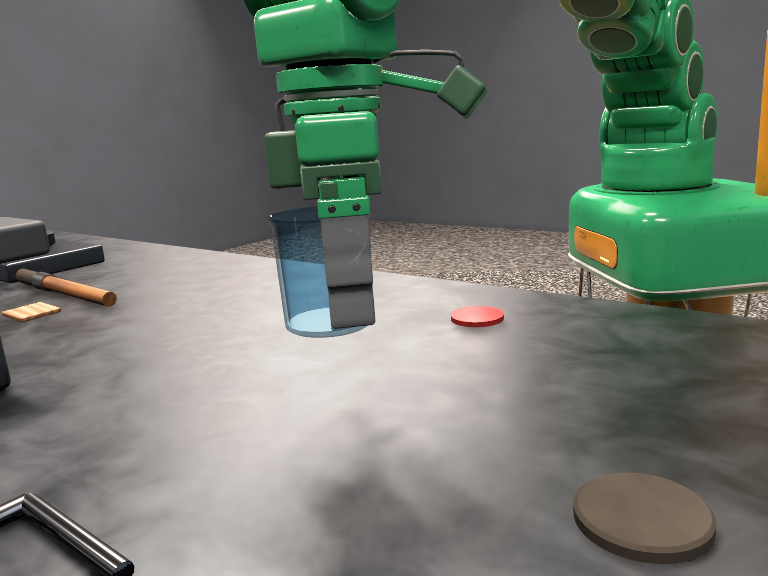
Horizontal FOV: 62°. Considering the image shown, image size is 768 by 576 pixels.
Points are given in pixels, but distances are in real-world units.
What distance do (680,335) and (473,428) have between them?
263 millimetres

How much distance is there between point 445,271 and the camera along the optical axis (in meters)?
4.177

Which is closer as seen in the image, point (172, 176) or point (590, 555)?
point (590, 555)

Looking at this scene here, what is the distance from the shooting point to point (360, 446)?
0.438m

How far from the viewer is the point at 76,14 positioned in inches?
168.32

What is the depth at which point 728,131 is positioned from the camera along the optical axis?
424.6 cm

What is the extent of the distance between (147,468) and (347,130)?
10.18 inches

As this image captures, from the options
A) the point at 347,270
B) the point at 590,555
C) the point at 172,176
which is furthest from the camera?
the point at 172,176

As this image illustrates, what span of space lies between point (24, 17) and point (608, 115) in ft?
13.853

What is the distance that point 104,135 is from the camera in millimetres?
4514

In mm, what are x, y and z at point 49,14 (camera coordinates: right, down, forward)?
(-2157, -1764, 4145)

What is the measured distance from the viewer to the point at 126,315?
0.792 meters

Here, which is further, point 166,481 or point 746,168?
point 746,168

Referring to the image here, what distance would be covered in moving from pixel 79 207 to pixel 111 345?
13.812ft

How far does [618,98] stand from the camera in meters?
0.993

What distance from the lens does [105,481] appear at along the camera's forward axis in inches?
16.44

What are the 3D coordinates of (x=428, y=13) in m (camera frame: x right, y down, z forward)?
(0.376, -2.318, 5.428)

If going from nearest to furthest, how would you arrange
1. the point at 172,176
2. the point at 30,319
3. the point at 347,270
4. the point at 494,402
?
the point at 347,270, the point at 494,402, the point at 30,319, the point at 172,176

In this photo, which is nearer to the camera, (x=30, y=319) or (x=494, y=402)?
(x=494, y=402)

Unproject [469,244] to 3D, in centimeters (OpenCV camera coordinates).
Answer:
(65.8, -33.5, 494.5)

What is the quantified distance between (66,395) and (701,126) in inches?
35.89

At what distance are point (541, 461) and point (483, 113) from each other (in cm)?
522.3

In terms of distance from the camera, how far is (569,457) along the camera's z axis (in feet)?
1.333
